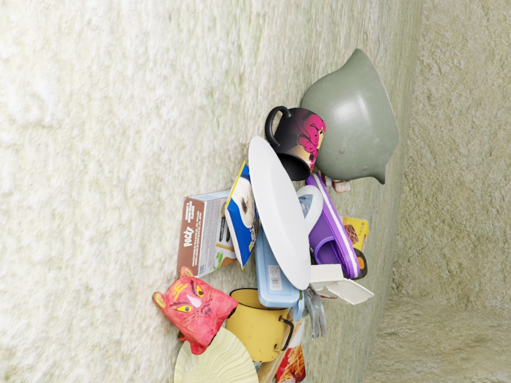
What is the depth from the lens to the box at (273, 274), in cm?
90.2
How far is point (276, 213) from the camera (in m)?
0.841
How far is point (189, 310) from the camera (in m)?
0.676
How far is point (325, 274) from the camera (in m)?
1.450
